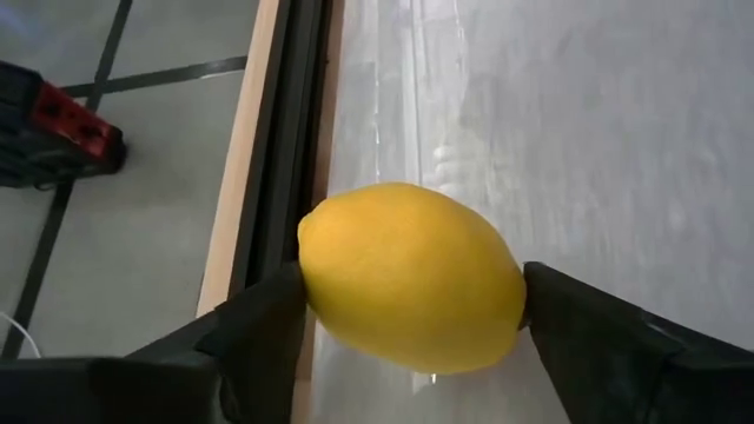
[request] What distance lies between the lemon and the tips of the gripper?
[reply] 0.8 in
